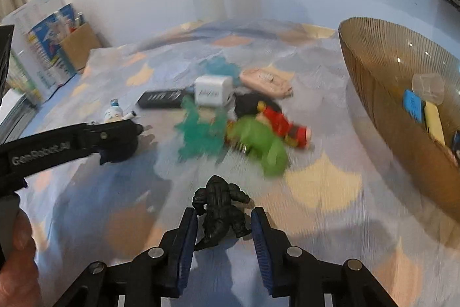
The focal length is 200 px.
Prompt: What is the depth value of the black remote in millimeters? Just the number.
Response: 209

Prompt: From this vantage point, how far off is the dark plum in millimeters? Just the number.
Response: dark plum not visible

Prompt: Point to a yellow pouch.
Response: no yellow pouch in view

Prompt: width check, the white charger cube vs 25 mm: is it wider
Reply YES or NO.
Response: YES

